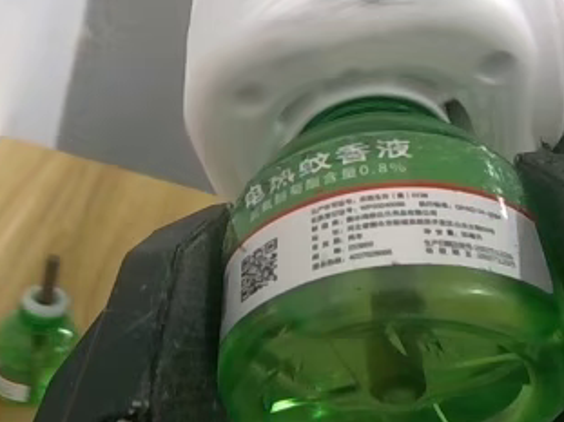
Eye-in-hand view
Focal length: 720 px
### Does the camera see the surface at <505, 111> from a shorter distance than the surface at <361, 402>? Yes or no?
No.

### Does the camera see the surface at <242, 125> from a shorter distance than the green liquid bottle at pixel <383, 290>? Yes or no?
No.

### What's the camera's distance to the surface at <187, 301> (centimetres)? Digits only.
7.8

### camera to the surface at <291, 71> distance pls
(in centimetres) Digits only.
9.7

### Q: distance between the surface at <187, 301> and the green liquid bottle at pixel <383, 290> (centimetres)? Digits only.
2.1

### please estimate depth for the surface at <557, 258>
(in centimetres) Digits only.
8.0

